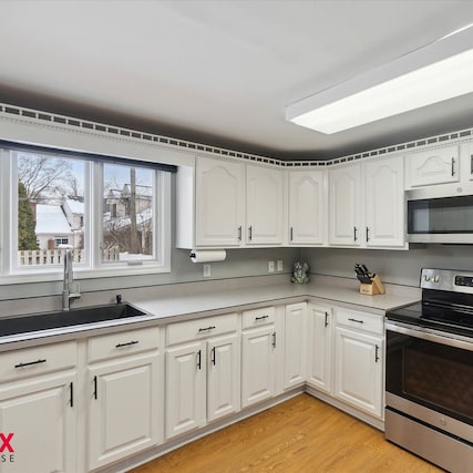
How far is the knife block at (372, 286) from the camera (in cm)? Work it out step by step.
Endpoints: (359, 288), (384, 288)
True span: about 22.6 cm
Apparent span = 384 - 359 = 25 px
Focal length: about 330 px
Depth = focal length * true span / apparent span = 330 * 22.6 / 25 = 298.3 cm
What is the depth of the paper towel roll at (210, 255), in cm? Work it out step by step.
Endpoints: (189, 256), (226, 255)
True span: about 30.4 cm
Apparent span = sqrt((226 - 189)^2 + (256 - 255)^2) = 37 px
Depth = focal length * true span / apparent span = 330 * 30.4 / 37 = 271.1 cm
